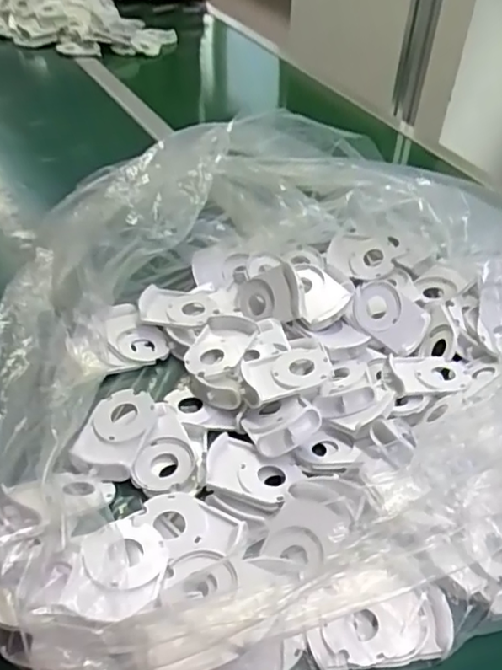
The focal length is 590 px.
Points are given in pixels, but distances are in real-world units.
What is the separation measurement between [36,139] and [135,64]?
0.442 m

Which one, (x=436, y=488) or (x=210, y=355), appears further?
(x=210, y=355)

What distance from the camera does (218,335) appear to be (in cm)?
61.1

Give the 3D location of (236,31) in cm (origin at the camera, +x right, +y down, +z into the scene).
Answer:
(-2.0, -82.4, 194.5)

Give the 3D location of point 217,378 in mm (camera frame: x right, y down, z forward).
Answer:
(-28, 50, 565)

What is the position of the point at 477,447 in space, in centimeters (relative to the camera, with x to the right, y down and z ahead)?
(17.3, 8.8, 42.1)

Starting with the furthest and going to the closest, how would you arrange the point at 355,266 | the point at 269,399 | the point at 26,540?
the point at 355,266, the point at 269,399, the point at 26,540

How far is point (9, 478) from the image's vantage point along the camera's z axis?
1.403 ft

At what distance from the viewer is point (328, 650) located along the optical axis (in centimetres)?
35.3

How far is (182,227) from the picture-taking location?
0.592m

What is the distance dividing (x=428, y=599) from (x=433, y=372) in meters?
0.260

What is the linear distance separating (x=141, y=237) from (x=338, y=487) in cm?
29.3

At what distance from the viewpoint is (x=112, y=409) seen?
0.527 meters

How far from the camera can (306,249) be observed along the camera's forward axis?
74.6 centimetres

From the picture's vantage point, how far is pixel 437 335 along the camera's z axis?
2.023ft

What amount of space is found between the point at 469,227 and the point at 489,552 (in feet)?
1.132

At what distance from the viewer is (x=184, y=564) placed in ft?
1.274

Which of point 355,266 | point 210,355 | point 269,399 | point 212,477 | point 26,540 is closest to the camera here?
point 26,540

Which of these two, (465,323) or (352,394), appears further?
(465,323)

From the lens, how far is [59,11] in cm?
150.6

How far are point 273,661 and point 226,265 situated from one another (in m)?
0.480

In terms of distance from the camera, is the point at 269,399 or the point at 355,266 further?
the point at 355,266

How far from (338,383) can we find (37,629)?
0.323m
